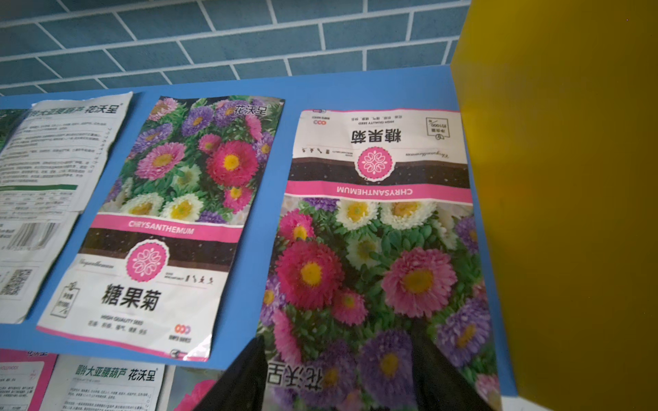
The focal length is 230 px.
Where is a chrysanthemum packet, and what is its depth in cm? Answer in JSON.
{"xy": [145, 277], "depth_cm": 13.9}
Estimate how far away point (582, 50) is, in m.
0.07
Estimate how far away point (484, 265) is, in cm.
12.3
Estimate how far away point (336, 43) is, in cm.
34.6
